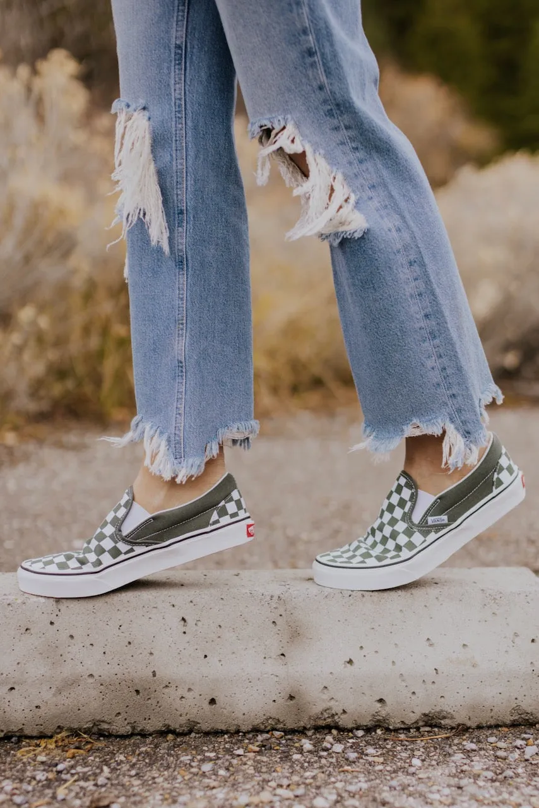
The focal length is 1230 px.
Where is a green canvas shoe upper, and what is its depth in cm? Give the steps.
Pixel: (147, 531)
Endpoints: (23, 568), (242, 499)
Span in the image = √((242 - 23)² + (568 - 499)²) = 230 px
Real span ≈ 25.1 cm
Depth = focal length × real span / span in the image = 1230 × 25.1 / 230 = 134.2 cm
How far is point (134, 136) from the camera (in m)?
1.303
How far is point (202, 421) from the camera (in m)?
1.323
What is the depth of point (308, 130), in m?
1.240
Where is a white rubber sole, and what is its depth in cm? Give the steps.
Pixel: (137, 564)
Endpoints: (23, 591), (253, 531)
Span in the image = √((253 - 23)² + (591 - 531)²) = 238 px
Real span ≈ 25.8 cm
Depth = focal length × real span / span in the image = 1230 × 25.8 / 238 = 133.3 cm
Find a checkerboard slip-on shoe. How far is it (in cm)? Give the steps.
Pixel: (143, 545)
Endpoints: (20, 588), (247, 508)
Span in the image = √((247 - 20)² + (588 - 508)²) = 241 px
Real span ≈ 26.1 cm
Depth = focal length × real span / span in the image = 1230 × 26.1 / 241 = 133.2 cm
